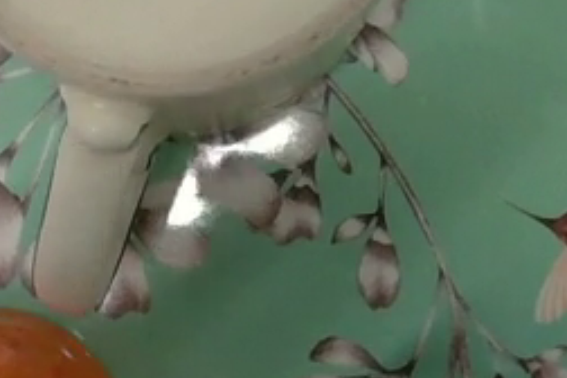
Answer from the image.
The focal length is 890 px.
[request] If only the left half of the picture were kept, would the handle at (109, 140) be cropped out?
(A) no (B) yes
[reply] (A) no
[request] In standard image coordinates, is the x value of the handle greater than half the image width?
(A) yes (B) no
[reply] (B) no
